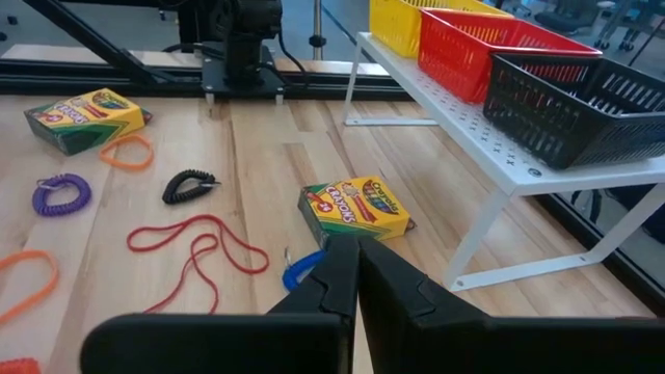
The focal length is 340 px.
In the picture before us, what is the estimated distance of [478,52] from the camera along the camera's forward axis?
285 mm

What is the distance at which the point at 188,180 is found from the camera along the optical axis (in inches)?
14.77

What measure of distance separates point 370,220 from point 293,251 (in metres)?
0.082

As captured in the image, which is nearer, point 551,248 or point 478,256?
point 478,256

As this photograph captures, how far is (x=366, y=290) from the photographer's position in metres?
0.088

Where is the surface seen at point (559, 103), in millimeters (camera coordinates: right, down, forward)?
(153, -59, 224)

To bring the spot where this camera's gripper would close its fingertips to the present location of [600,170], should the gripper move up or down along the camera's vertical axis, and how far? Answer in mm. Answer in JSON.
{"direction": "up", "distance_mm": 34}

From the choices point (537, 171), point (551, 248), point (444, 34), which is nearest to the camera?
point (537, 171)

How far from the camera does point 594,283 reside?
0.359 metres

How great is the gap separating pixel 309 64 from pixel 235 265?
481mm

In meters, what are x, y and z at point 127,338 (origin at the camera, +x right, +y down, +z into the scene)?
(-0.021, 0.015, 0.034)

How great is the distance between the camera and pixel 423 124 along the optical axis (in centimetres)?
57.3

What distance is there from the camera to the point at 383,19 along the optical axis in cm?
41.0

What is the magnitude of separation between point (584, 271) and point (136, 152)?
20.91 inches

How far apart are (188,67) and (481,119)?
49.1cm

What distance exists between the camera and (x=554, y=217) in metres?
0.435

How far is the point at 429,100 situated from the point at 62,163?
15.47 inches

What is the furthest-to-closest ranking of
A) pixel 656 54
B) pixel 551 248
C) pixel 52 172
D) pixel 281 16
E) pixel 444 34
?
pixel 656 54 > pixel 281 16 > pixel 551 248 > pixel 52 172 > pixel 444 34

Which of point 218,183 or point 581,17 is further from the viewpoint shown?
point 581,17

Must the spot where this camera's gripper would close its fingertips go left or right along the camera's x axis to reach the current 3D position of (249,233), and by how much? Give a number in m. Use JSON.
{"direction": "left", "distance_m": 0.091}

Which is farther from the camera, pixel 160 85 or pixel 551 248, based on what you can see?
pixel 160 85

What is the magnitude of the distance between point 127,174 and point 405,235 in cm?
31.4

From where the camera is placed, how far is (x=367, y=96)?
606 mm

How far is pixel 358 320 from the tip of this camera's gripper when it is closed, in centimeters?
19.3

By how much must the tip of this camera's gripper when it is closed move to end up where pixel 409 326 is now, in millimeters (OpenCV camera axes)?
(3, 5, -52)

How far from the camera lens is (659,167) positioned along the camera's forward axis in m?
0.280

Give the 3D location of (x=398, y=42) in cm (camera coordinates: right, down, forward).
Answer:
(8.0, -17.6, 39.6)
